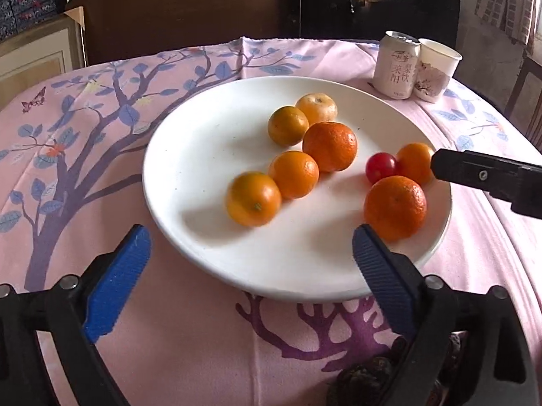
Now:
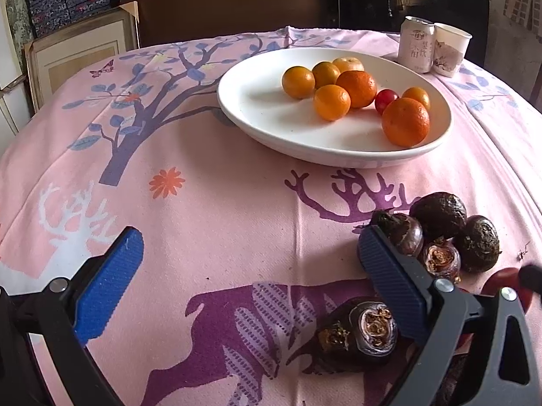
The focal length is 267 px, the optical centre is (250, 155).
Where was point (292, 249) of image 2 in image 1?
[250, 399]
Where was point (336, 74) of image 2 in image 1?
[302, 126]
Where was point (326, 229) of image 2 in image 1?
[290, 371]
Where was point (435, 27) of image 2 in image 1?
[421, 46]
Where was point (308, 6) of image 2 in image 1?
[266, 7]
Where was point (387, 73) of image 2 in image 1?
[364, 111]
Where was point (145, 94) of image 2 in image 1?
[70, 146]
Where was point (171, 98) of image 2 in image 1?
[98, 156]
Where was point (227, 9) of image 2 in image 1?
[178, 12]
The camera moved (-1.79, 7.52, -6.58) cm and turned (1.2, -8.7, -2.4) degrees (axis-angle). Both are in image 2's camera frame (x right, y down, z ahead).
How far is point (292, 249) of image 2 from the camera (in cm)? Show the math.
Same point in image 1: (250, 399)
Lens distortion: too large to triangulate
Depth ~ 16.3 cm
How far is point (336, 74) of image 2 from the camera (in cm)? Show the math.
Same point in image 1: (302, 126)
Lens distortion: too large to triangulate
Depth ~ 28.9 cm
